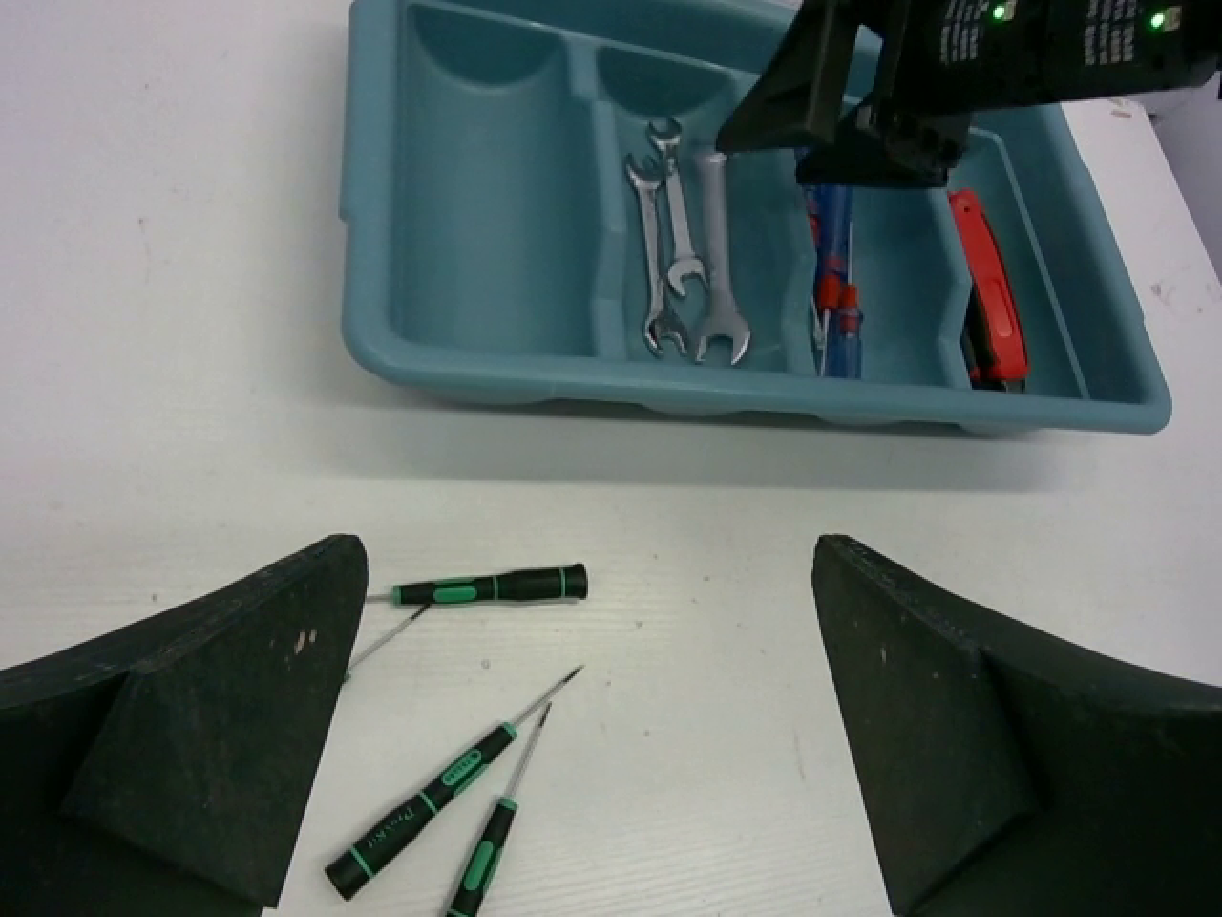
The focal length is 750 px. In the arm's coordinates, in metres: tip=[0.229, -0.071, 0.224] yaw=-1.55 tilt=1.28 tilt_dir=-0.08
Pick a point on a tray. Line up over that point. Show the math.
Tray: pixel (764, 392)
Where the gripper would land: (446, 678)
Error right in the picture ≈ 0.135 m
Error up in the picture ≈ 0.132 m
Picture right, in the arm's axes = (cos(yaw), sin(yaw)) = (cos(-1.55), sin(-1.55)) = (0.021, -1.000)
Picture up, in the arm's axes = (-sin(yaw), cos(yaw)) = (1.000, 0.021)
Move = error right · picture right + error up · picture up = 0.135 · (0.021, -1.000) + 0.132 · (1.000, 0.021) = (0.135, -0.132) m
Goal = tip + move = (0.229, -0.071) + (0.135, -0.132) = (0.364, -0.203) m
Length of the move = √(0.135² + (-0.132)²) = 0.189 m
Lined up already (within 0.02 m)? 0.189 ≥ 0.02, so no
